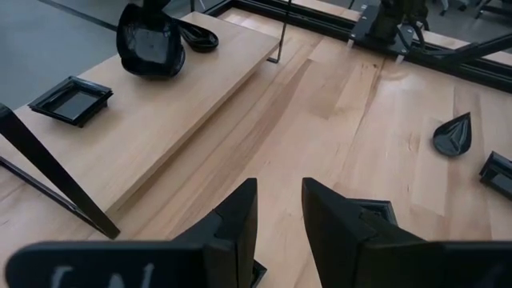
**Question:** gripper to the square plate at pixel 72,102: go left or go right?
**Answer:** left

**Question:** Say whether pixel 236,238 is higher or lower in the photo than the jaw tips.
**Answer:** lower

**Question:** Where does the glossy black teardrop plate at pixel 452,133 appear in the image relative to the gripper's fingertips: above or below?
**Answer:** above

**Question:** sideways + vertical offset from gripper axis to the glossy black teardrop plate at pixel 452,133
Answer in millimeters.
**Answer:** 285 mm right / 59 mm down

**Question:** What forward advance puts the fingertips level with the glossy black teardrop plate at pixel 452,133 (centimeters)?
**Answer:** 27.9 cm

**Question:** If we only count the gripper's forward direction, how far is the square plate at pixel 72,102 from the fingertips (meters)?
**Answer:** 0.207 m

